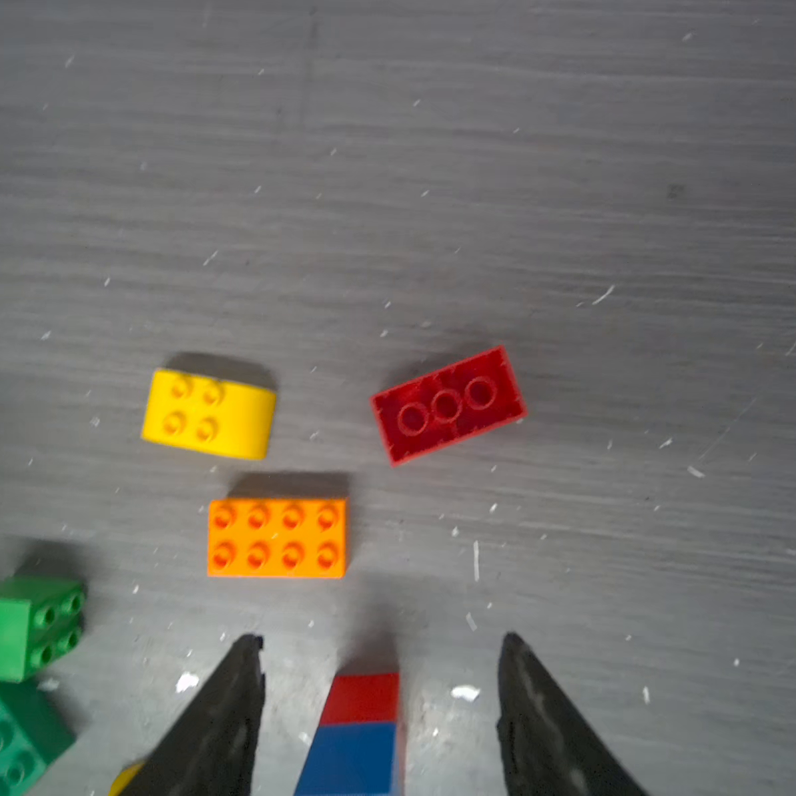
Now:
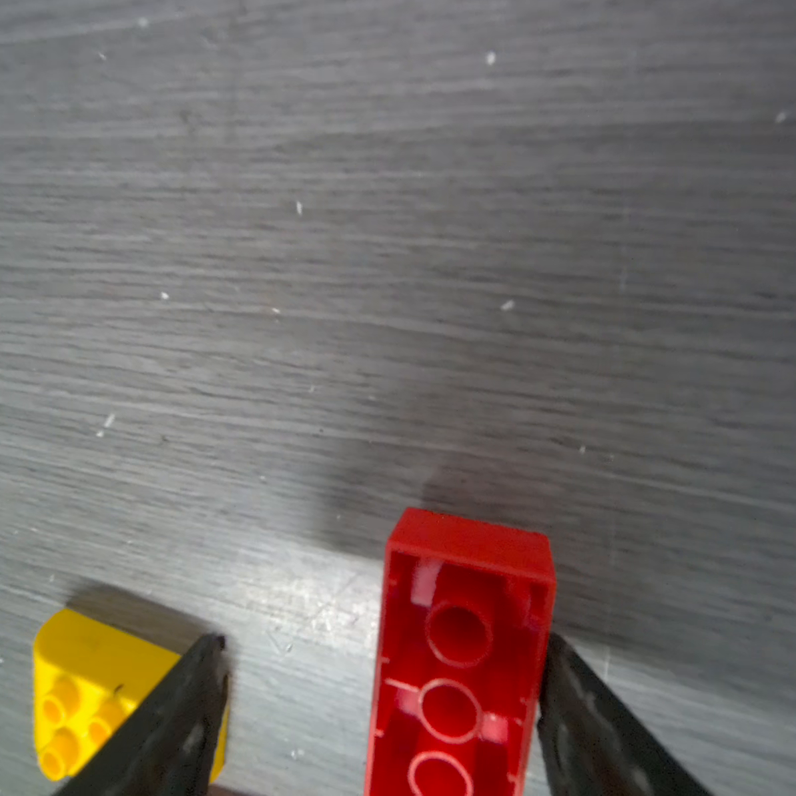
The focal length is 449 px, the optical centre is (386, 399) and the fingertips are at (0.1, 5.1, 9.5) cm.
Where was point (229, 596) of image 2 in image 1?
[282, 347]
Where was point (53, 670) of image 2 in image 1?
[174, 375]
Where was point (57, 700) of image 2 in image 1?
[181, 385]
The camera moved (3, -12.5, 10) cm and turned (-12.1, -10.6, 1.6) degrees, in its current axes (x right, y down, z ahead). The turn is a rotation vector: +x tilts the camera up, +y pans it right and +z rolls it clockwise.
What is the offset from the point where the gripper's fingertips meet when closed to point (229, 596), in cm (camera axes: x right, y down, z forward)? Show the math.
Same point in image 1: (282, 347)
Lens distortion: small
Without the rotation = (282, 347) rotated by (12.1, 10.6, -1.6) degrees = (362, 251)
Parallax in y = 251 - 596 = -345 px
Pixels from centre = 251 - 399 = -148 px
Depth = (focal length * move down - pixels from centre * move ahead) / parallax = (449 * (-12.5) - (-148) * 10) / (-345) = (-5612.5 - (-1480)) / (-345) = -4132.5 / (-345) = 12.0 cm
Right of the camera ≈ -4.2 cm
Down from the camera ≈ 4.9 cm
From the fingertips = (right, down, depth) - fingertips = (-4.2, 4.9, 12.0) - (0.1, 5.1, 9.5) = (-4.3, -0.2, 2.5) cm
Between the fingers? no
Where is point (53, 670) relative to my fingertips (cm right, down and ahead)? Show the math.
Same point in image 1: (174, 375)
Lens distortion: small
Without the rotation = (174, 375) rotated by (12.1, 10.6, -1.6) degrees = (262, 287)
Parallax in y = 287 - 670 = -383 px
Pixels from centre = 287 - 399 = -112 px
Depth = (focal length * move down - pixels from centre * move ahead) / parallax = (449 * (-12.5) - (-112) * 10) / (-383) = (-5612.5 - (-1120)) / (-383) = -4492.5 / (-383) = 11.7 cm
Right of the camera ≈ -8.7 cm
Down from the camera ≈ 6.6 cm
From the fingertips = (right, down, depth) - fingertips = (-8.7, 6.6, 11.7) - (0.1, 5.1, 9.5) = (-8.8, 1.5, 2.2) cm
Between the fingers? no
